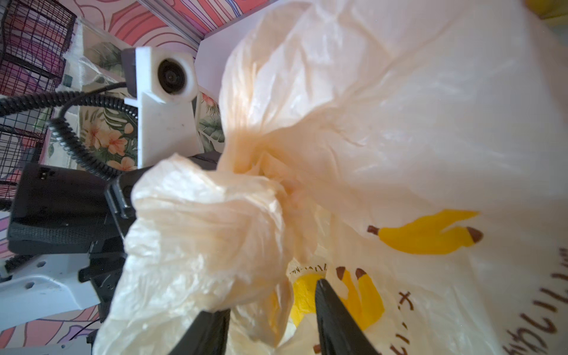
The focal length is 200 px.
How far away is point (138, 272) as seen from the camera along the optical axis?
7.9 cm

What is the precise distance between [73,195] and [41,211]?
2.0cm

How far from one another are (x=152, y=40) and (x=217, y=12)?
219mm

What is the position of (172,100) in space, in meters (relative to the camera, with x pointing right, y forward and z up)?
(-0.071, 0.140, 0.050)

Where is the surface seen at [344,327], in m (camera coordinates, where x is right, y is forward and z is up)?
(0.023, 0.063, -0.045)

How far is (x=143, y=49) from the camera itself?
124 millimetres

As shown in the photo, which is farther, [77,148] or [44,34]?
[44,34]

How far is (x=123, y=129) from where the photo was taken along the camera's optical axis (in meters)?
0.29

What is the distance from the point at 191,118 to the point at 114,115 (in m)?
0.20

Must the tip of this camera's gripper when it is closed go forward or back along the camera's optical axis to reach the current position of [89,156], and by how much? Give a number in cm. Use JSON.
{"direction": "forward", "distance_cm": 4.3}

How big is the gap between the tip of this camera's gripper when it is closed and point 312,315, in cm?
6.5

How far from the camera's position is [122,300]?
80 millimetres

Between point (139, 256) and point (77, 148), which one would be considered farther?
point (77, 148)

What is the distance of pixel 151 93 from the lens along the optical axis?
130 mm

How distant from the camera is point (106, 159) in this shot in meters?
0.28

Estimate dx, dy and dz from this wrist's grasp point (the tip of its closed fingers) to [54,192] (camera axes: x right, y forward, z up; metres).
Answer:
(-0.164, 0.055, 0.039)

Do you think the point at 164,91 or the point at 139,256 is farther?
the point at 164,91

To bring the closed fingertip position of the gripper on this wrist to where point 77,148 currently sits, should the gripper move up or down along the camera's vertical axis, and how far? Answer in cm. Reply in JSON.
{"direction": "up", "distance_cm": 6.8}

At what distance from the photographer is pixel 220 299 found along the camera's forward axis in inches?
2.82

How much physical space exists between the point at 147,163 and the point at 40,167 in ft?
0.30

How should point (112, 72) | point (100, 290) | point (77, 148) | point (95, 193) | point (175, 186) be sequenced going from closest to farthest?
point (175, 186) < point (77, 148) < point (95, 193) < point (100, 290) < point (112, 72)

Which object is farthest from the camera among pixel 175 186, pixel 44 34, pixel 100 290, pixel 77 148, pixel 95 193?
pixel 44 34

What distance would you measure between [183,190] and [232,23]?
2.095ft

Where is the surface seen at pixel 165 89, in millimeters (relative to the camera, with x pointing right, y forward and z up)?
(-73, 136, 56)

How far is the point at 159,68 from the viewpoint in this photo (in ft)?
0.42

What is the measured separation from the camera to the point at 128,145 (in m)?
0.29

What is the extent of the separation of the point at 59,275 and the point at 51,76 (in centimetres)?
49.2
